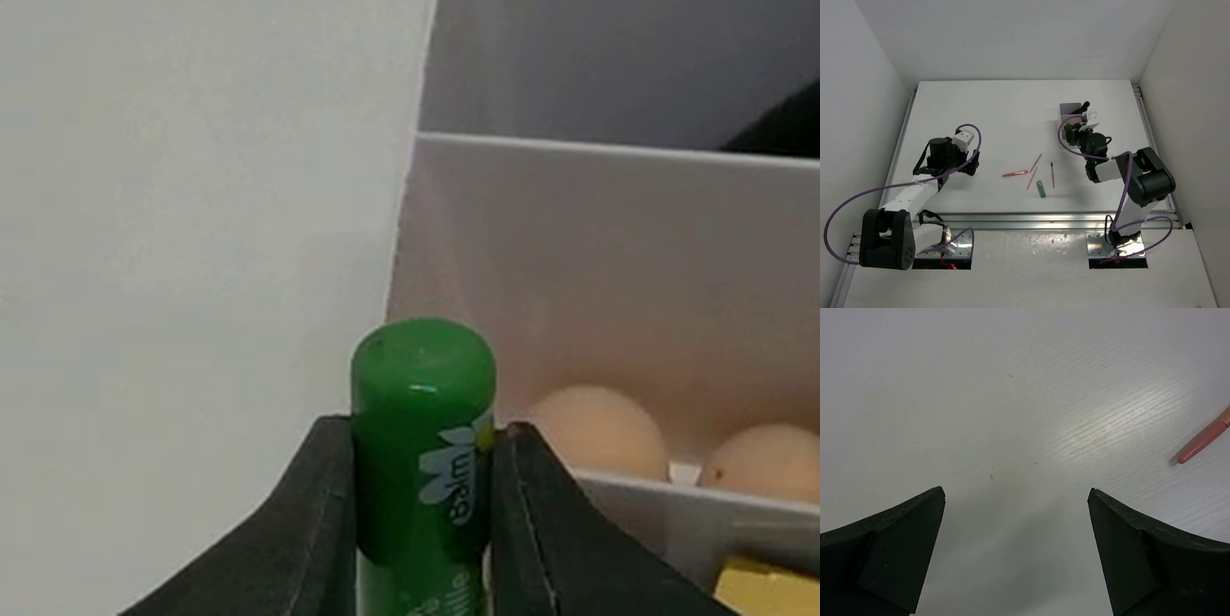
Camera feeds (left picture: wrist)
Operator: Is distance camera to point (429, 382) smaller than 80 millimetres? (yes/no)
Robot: no
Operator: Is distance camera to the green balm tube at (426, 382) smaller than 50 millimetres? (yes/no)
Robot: no
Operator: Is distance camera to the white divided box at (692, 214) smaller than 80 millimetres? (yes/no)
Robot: no
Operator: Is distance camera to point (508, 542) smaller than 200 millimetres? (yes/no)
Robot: yes
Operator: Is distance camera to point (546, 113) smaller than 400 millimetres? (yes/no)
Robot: yes
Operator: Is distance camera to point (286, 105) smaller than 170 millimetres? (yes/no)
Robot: no
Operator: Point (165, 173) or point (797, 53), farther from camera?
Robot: point (165, 173)
